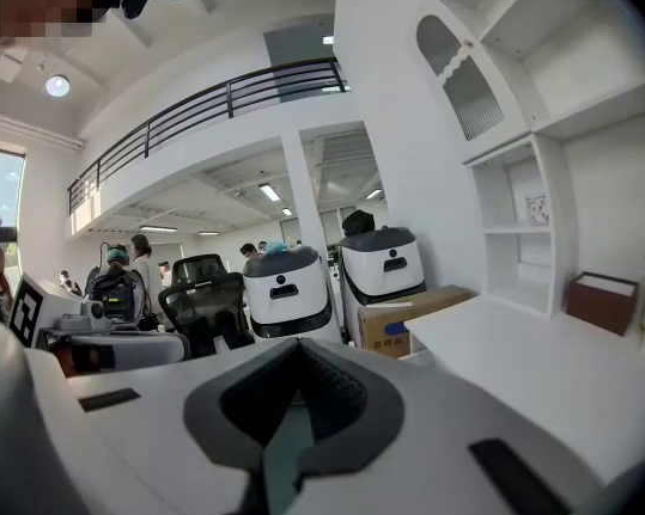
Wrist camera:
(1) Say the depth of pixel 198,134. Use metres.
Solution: That's 1.63 m.
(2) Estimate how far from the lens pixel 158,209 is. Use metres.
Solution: 2.99 m from the camera.
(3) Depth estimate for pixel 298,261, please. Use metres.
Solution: Depth: 1.05 m.
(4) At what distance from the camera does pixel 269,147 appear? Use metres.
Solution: 1.92 m from the camera.
